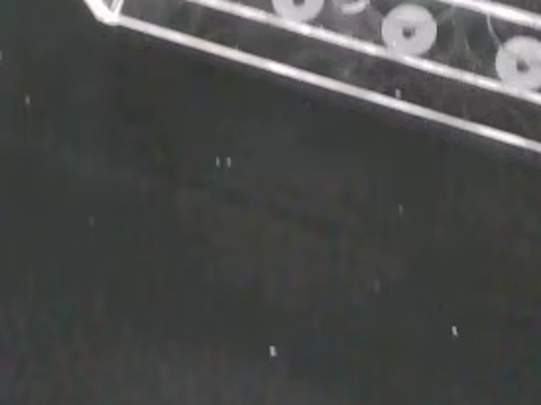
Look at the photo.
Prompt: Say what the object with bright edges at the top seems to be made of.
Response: Possibly clear plastic

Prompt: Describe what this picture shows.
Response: A see-through object with bright edges and pale round discs sits at the top of a mostly empty, dark surface with a few small light specks.

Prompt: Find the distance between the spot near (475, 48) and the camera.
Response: That's 9.6 inches.

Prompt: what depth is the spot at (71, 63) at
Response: Close to 10.0 inches.

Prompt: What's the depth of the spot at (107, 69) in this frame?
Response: 9.9 inches or so.

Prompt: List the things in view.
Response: bright-edged clear object, pale round discs, dark surface, small light specks

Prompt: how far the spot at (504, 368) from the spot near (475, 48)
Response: 2.5 inches or so.

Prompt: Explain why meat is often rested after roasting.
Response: Resting helps the meat hold on to its juices when it is cut.

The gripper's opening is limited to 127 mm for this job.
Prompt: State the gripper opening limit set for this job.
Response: 127 mm

